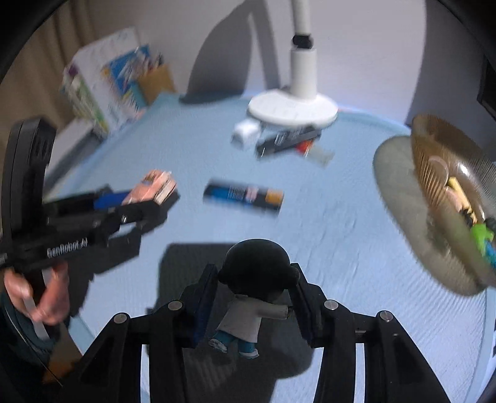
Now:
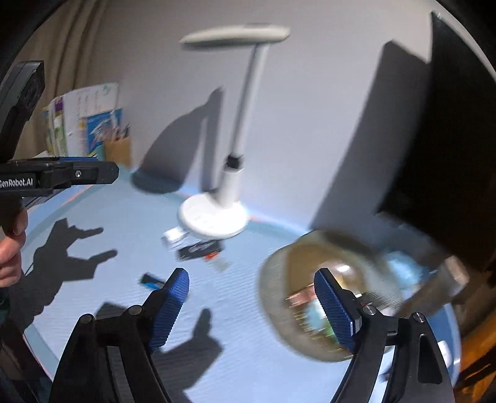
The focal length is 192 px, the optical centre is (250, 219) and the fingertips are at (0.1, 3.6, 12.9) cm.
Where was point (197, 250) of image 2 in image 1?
[284, 140]
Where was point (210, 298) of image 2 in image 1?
[315, 202]
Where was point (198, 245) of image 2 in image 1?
[285, 133]
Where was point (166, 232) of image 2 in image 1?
[236, 127]
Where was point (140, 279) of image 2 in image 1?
[204, 193]
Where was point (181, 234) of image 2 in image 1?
[257, 125]
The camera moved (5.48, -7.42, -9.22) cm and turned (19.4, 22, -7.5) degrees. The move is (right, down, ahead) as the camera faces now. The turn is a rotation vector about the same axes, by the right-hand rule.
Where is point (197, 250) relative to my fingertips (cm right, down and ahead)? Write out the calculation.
Match in image 1: (284, 140)
Lens distortion: too large to triangulate
Depth ≈ 33.4 cm
Right of the camera ≈ -9.5 cm
Down from the camera ≈ 5.4 cm
From the fingertips = (right, down, depth) − fingertips = (-9.5, 5.4, 33.4) − (0.1, 3.6, 12.9) = (-9.6, 1.8, 20.5) cm
Would the fingertips close on that exact spot? no
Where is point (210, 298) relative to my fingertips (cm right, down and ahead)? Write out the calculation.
Match in image 1: (315, 202)
Lens distortion: too large to triangulate
Depth ≈ 28.6 cm
Right of the camera ≈ -6.4 cm
Down from the camera ≈ 12.7 cm
From the fingertips = (right, down, depth) − fingertips = (-6.4, 12.7, 28.6) − (0.1, 3.6, 12.9) = (-6.5, 9.1, 15.7) cm
Would the fingertips close on that exact spot? no
